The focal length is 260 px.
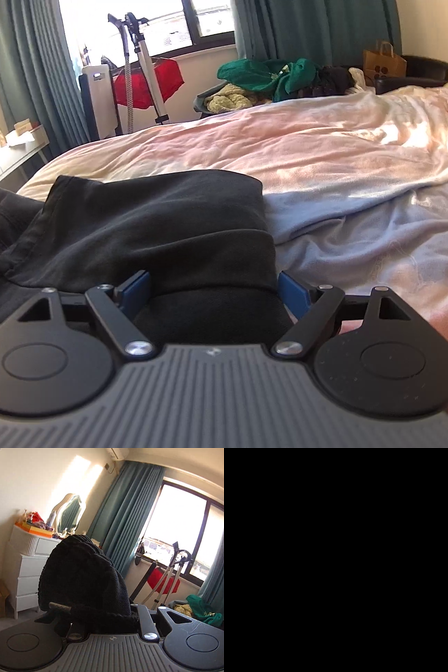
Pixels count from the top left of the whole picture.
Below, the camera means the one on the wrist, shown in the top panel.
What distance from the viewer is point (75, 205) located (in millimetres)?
258

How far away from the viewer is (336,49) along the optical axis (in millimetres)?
1342

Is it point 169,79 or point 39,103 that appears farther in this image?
point 39,103

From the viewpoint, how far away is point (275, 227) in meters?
0.248

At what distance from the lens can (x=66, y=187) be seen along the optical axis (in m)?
0.271

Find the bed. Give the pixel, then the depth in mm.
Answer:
(348,155), 375 mm

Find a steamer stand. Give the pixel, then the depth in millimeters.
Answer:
[145, 68], 974 millimeters

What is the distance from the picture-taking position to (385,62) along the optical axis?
1.146 m

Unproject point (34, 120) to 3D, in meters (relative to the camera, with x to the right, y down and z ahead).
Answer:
(-1.449, -0.781, 1.460)

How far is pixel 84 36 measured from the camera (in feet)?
4.486

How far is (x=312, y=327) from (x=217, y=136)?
1.586ft

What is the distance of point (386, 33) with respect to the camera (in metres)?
1.227

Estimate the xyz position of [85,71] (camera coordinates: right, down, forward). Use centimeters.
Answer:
(-55.5, -61.0, 78.8)

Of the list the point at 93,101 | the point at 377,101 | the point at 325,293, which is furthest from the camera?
the point at 93,101

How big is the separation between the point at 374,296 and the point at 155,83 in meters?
1.209

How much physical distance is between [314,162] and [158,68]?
1.176 metres

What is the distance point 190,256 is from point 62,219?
17.5cm

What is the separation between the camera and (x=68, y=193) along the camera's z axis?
0.875 ft

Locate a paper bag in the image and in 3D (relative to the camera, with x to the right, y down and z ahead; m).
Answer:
(382,64), at (1.022, -0.996, 1.164)

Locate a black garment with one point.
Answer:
(148, 220)

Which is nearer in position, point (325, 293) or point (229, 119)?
point (325, 293)
